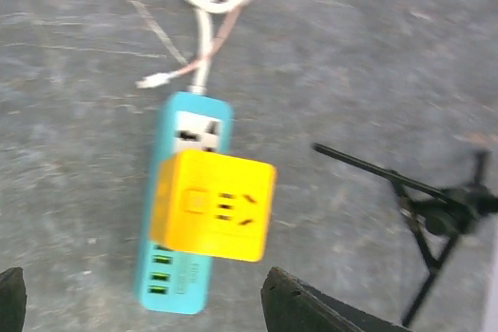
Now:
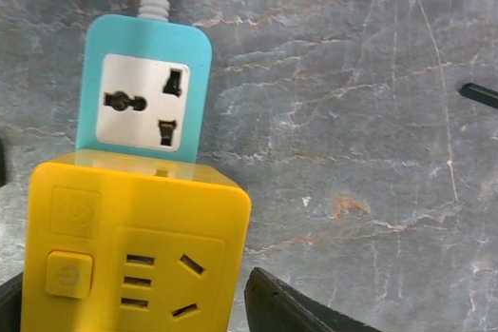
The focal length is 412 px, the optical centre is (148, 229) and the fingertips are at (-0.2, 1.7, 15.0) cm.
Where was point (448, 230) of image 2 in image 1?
[318, 226]
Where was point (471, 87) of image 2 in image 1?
[319, 146]
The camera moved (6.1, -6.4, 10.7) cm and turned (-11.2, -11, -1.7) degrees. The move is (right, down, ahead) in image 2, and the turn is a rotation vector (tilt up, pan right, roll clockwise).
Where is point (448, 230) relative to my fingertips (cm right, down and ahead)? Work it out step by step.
Same point in image 1: (318, 226)
Lens distortion: small
Corrected for the turn = (318, 226) rotated by (11.2, 11, 1.7) degrees = (426, 146)
Disparity in y = 146 - 230 = -84 px
Pixels from centre = 146 - 229 = -83 px
Depth = (focal length · move down - pixels from centre · move ahead) / disparity = (412 · (-6.4) - (-83) · 10.7) / (-84) = (-2636.8 - (-888.1)) / (-84) = -1748.7 / (-84) = 20.8 cm
Right of the camera ≈ 15.3 cm
Down from the camera ≈ 0.0 cm
Offset = (right, down, depth) - fingertips = (15.3, 0.0, 20.8) - (-0.2, 1.7, 15.0) = (15.5, -1.7, 5.8) cm
Between the fingers? no
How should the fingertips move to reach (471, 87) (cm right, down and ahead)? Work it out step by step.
Same point in image 1: (319, 146)
Lens distortion: small
Corrected for the turn = (319, 146) rotated by (11.2, 11, 1.7) degrees = (441, 50)
Disparity in y = 50 - 87 = -37 px
Pixels from centre = 50 - 229 = -179 px
Depth = (focal length · move down - pixels from centre · move ahead) / disparity = (412 · (-6.4) - (-179) · 10.7) / (-37) = (-2636.8 - (-1915.3)) / (-37) = -721.5 / (-37) = 19.5 cm
Right of the camera ≈ 15.5 cm
Down from the camera ≈ -6.8 cm
Offset = (right, down, depth) - fingertips = (15.5, -6.8, 19.5) - (-0.2, 1.7, 15.0) = (15.7, -8.5, 4.5) cm
Between the fingers? no
